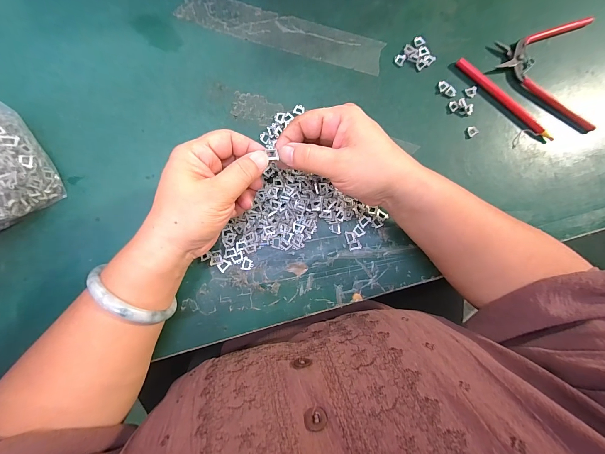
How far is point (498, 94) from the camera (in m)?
0.317
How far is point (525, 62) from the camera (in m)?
0.324
